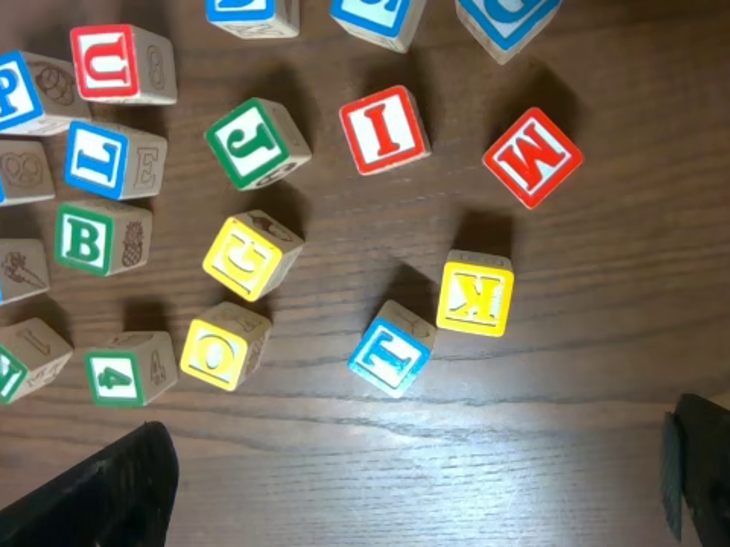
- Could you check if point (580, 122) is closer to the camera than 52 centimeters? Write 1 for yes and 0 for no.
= 1
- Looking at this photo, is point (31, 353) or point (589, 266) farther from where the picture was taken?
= point (31, 353)
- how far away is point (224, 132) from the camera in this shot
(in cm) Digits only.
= 22.0
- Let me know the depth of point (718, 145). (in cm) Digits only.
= 20.2
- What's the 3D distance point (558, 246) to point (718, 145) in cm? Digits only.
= 8.1
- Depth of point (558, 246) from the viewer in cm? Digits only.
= 22.7
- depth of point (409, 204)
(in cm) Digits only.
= 23.8
